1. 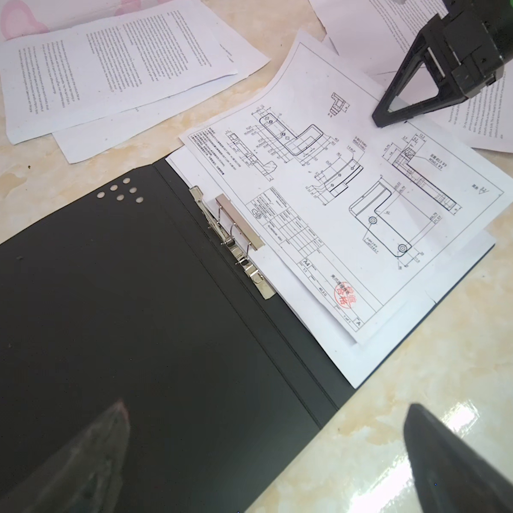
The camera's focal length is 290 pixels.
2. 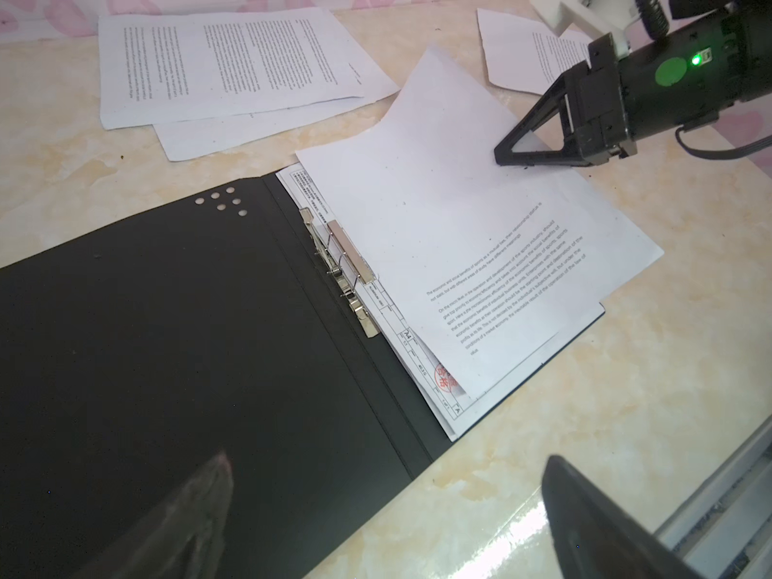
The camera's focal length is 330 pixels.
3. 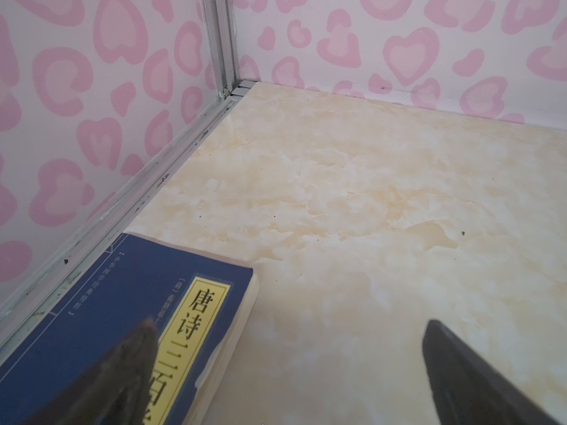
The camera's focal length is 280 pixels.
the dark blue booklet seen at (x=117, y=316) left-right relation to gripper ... Left
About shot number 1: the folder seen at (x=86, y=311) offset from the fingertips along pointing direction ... 6 inches
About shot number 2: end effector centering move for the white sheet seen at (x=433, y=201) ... Right: 2 inches, up: 0 inches
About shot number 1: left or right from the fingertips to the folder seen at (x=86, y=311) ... Left
